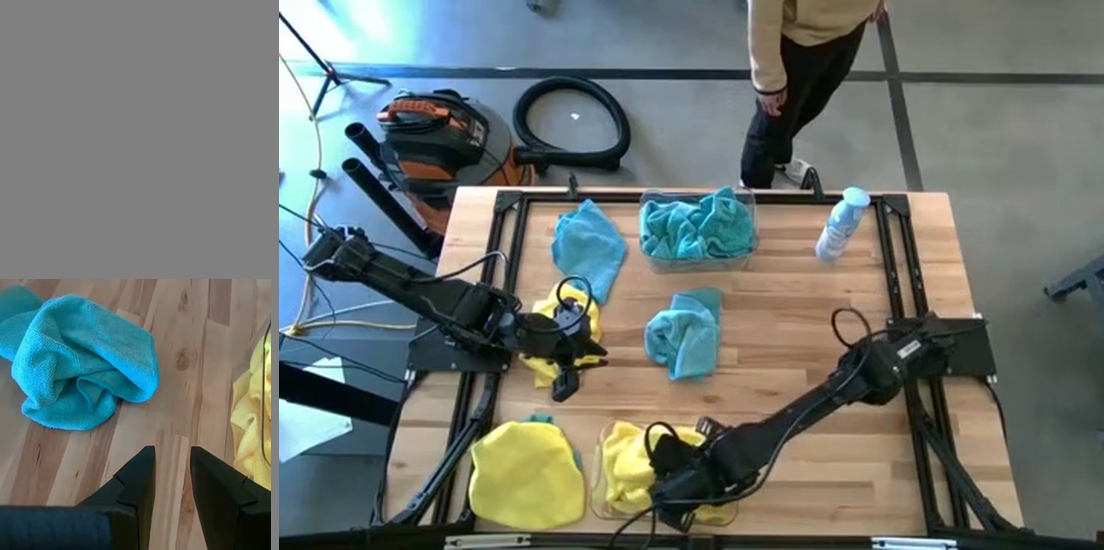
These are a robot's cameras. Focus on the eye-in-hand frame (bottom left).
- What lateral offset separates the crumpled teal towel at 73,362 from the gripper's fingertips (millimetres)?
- Estimate: 91 mm to the left.
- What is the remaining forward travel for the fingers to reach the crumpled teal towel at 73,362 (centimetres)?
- 14.9 cm.
